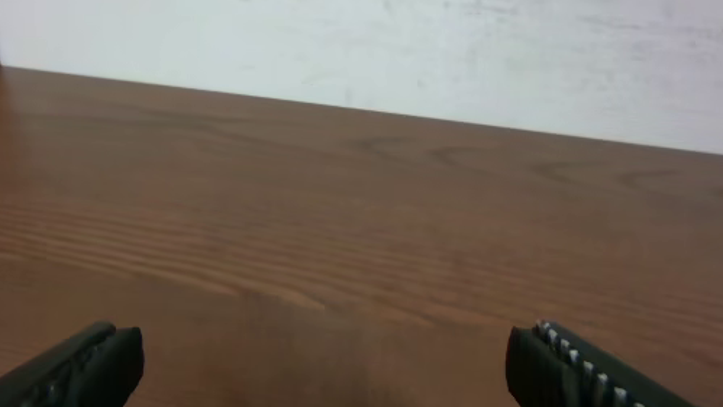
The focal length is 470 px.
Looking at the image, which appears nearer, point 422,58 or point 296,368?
point 296,368

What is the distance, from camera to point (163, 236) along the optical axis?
1.187 ft

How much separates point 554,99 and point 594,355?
1.864ft

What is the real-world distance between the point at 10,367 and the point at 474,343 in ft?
0.914

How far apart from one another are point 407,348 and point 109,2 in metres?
0.548

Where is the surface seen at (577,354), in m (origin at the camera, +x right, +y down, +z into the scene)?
(0.037, 0.026, 0.084)

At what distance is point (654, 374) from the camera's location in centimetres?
31.3

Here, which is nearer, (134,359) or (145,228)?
(134,359)

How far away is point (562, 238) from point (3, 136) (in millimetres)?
557

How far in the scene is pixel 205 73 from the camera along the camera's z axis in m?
0.598

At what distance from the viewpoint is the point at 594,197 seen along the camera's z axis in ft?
1.615

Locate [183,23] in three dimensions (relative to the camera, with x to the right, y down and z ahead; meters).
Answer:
(-0.224, -0.226, 0.566)

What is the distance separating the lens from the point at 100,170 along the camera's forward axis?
0.429 meters

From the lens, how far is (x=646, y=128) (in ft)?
1.984

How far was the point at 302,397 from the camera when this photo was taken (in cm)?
26.7

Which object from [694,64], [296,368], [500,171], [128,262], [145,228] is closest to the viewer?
[296,368]

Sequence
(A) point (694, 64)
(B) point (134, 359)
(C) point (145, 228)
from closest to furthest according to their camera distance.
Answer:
(B) point (134, 359), (C) point (145, 228), (A) point (694, 64)

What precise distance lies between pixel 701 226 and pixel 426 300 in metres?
0.308

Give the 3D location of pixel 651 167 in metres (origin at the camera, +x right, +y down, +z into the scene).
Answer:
(0.334, -0.043, 0.565)

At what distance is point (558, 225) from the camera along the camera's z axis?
44.1cm

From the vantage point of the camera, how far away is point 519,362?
4.14 inches

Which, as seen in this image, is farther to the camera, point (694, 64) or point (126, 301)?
point (694, 64)

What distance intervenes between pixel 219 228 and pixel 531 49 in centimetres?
41.5
